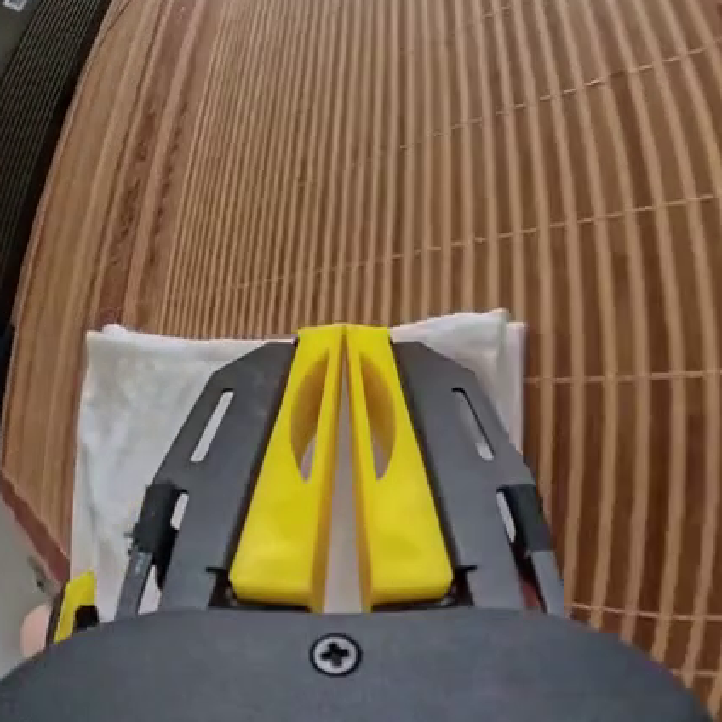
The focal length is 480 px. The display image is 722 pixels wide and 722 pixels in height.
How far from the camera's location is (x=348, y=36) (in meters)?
0.303

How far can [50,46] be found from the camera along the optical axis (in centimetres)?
139.9

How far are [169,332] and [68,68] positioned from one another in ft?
5.933

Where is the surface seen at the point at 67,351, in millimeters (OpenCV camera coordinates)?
(-465, -1, 683)

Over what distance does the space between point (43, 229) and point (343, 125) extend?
1.084 m

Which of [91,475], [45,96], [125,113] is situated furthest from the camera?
[45,96]

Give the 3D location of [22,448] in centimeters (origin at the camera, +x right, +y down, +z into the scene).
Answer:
(-65.1, 19.5, 80.1)

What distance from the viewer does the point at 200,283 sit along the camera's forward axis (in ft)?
1.319

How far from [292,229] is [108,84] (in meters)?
0.885

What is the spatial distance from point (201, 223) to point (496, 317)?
320 millimetres

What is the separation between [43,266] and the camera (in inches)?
36.50

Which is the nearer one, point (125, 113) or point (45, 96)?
point (125, 113)

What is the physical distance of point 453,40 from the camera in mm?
234

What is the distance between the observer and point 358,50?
0.960 ft

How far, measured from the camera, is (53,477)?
643 millimetres

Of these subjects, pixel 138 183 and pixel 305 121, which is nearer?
pixel 305 121

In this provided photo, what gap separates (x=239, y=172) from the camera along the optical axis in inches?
15.28

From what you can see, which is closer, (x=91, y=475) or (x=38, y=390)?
(x=91, y=475)

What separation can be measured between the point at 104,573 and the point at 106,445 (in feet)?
0.431

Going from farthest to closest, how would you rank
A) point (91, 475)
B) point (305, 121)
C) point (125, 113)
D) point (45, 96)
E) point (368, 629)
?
1. point (45, 96)
2. point (125, 113)
3. point (91, 475)
4. point (305, 121)
5. point (368, 629)

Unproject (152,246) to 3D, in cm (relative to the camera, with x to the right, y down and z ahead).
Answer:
(-23.0, -12.1, 48.7)

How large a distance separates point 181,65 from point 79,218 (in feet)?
1.263

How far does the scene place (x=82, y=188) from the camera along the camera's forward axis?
799mm
